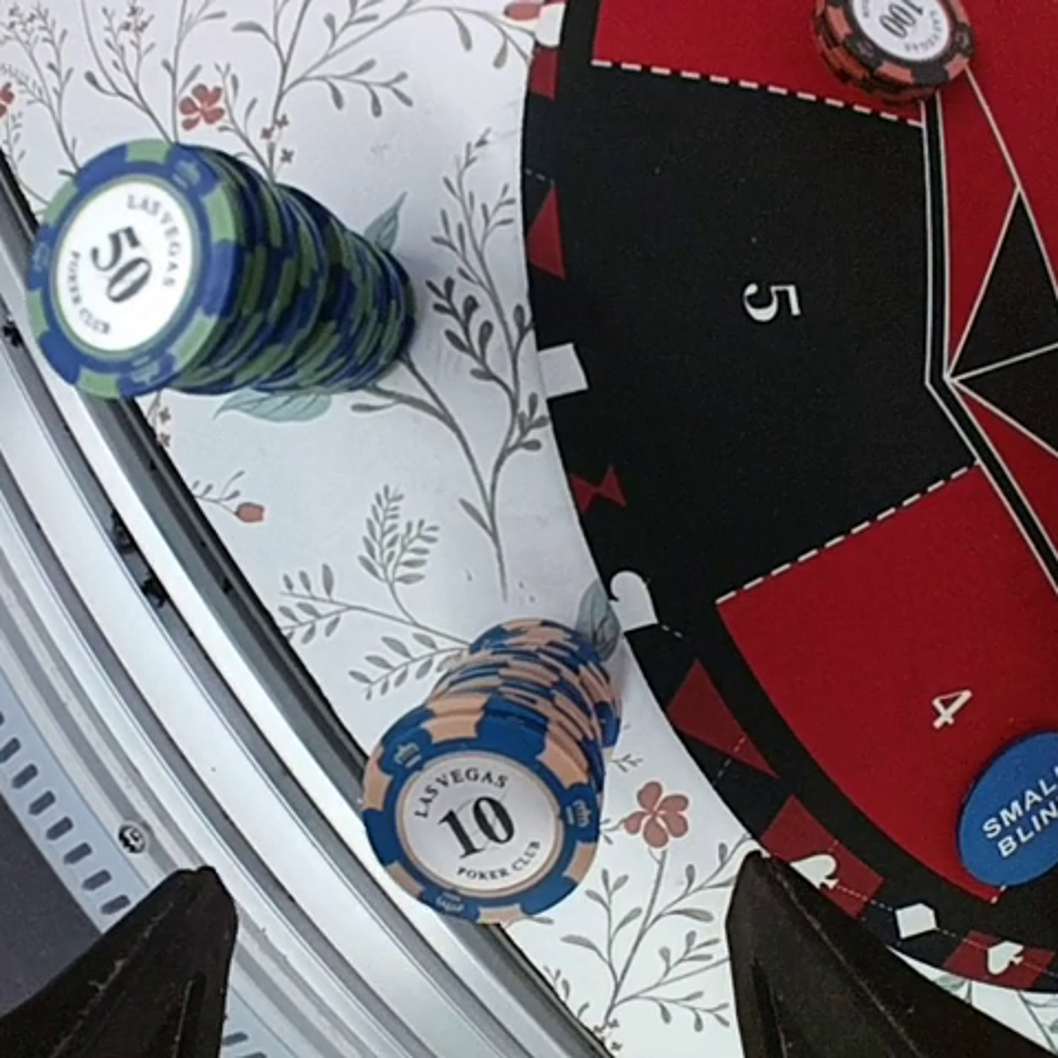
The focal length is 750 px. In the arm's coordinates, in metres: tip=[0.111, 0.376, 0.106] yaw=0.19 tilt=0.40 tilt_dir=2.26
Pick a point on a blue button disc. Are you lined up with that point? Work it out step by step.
Blue button disc: at (1028, 805)
Spot straight below the gripper: (503, 834)
Gap right in the image: about 0.138 m
Gap up in the image: about -0.036 m (measured in the arm's xy plane; from this camera angle, the point appears above the landing spot)
Image right, in the arm's axes = (cos(yaw), sin(yaw)) = (cos(0.19), sin(0.19)) = (0.982, 0.189)
Image up, in the arm's axes = (-sin(yaw), cos(yaw)) = (-0.189, 0.982)
Move = gap right * image right + gap up * image up = 0.138 * (0.982, 0.189) + (-0.036) * (-0.189, 0.982) = (0.142, -0.009) m
New position = tip + move = (0.111, 0.376) + (0.142, -0.009) = (0.253, 0.367) m
Length of the move = sqrt(0.142^2 + (-0.009)^2) = 0.142 m
Lined up (within 0.02 m)? 0.142 >= 0.02, so no
